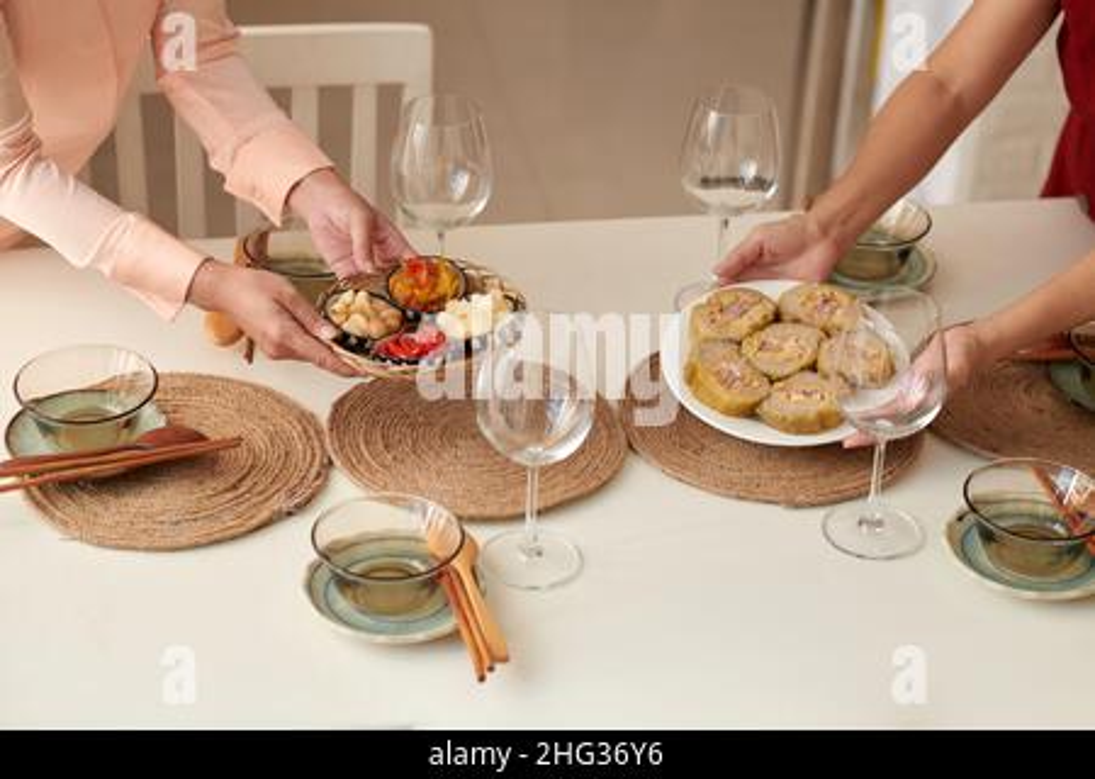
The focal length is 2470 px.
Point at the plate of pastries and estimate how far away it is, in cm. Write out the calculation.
Pixel: (770, 361)
Endpoints: (663, 359), (894, 363)
Span in pixels = √((894 - 663)² + (363 - 359)²) = 231 px
Actual span ≈ 23.5 cm
Distance from the camera = focal length × actual span / span in pixels = 2470 × 23.5 / 231 = 251.3 cm
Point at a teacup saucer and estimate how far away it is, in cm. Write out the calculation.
Pixel: (371, 621)
Endpoints: (305, 592), (453, 631)
Span in pixels = √((453 - 305)² + (631 - 592)²) = 153 px
Actual span ≈ 13.7 cm
Distance from the camera = focal length × actual span / span in pixels = 2470 × 13.7 / 153 = 221.2 cm
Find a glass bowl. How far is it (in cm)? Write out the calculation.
Pixel: (388, 553)
Endpoints: (312, 531), (446, 565)
Span in pixels = √((446 - 312)² + (565 - 531)²) = 138 px
Actual span ≈ 12.6 cm
Distance from the camera = focal length × actual span / span in pixels = 2470 × 12.6 / 138 = 225.5 cm
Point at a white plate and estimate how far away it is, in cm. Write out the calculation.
Pixel: (714, 417)
Endpoints: (670, 317), (792, 444)
Span in pixels = √((792 - 670)² + (444 - 317)²) = 176 px
Actual span ≈ 18.2 cm
Distance from the camera = focal length × actual span / span in pixels = 2470 × 18.2 / 176 = 255.4 cm
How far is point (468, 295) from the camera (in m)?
2.588
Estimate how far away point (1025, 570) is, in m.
2.299
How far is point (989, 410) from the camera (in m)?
2.546
